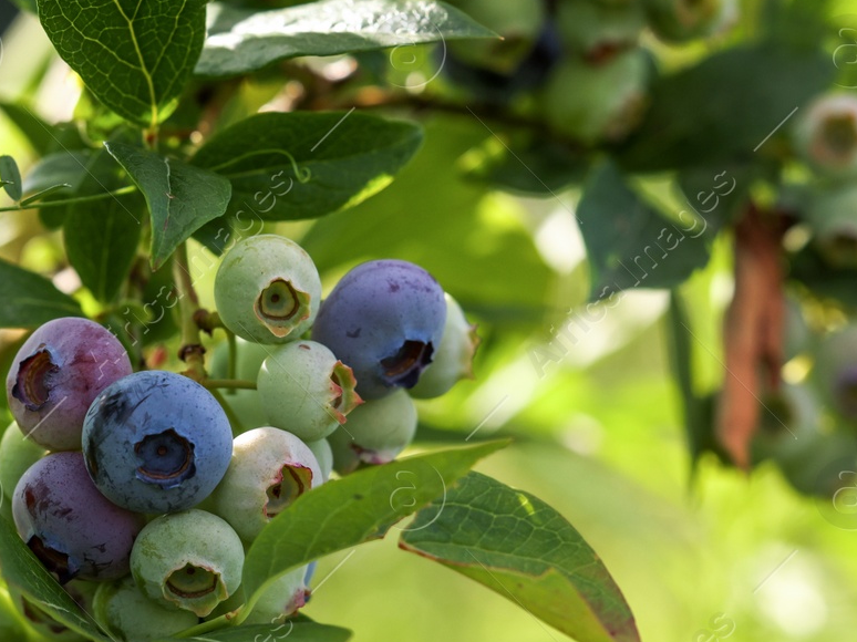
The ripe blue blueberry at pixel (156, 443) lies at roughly 160mm from the camera.
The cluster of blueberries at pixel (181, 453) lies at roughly 161mm from the camera.
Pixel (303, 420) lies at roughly 169mm from the camera.
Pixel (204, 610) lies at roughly 161mm from the camera.
